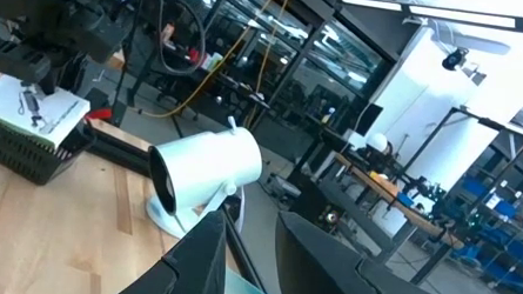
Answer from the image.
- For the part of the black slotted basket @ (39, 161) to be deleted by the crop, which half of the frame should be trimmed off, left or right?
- left
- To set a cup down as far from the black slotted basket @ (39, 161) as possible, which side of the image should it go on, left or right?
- right
